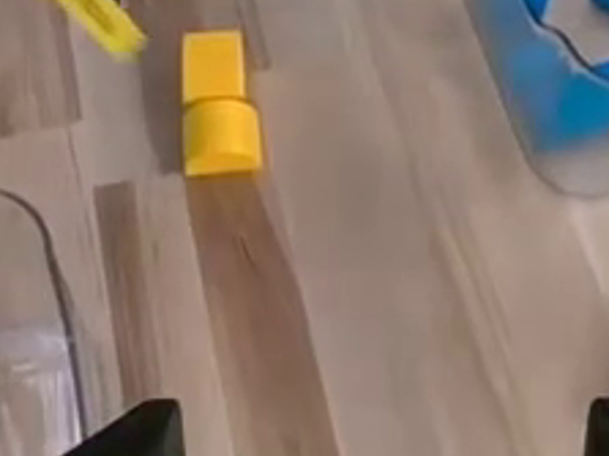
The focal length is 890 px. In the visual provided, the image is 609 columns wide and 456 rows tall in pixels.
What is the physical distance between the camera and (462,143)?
44.5 cm

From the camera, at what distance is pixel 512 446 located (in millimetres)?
378

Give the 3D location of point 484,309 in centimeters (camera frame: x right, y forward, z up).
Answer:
(8.3, 40.6, -3.8)

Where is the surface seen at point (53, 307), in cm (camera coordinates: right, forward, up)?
(-11.6, 41.2, -3.7)

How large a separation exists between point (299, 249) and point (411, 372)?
7.9cm

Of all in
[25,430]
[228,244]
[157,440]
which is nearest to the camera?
[157,440]

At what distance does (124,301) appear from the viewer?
41.2cm

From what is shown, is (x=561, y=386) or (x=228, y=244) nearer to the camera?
(x=561, y=386)

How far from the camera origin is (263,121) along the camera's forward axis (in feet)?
1.49

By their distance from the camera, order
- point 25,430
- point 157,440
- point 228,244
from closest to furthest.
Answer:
point 157,440
point 25,430
point 228,244

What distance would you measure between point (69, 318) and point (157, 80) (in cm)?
13.4

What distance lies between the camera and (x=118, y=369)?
15.68 inches

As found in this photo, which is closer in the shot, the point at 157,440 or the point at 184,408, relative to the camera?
the point at 157,440

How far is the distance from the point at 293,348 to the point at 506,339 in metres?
0.10

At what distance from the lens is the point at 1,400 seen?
393 mm

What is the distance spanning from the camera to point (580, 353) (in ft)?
1.30

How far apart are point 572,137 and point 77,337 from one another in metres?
0.26

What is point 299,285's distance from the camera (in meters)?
0.41

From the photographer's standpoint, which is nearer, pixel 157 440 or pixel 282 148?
pixel 157 440

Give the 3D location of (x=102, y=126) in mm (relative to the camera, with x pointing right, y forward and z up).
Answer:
(-102, 455, 50)

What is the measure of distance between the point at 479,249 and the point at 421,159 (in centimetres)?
5.5

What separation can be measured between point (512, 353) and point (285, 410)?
105mm

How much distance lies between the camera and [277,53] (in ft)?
1.55
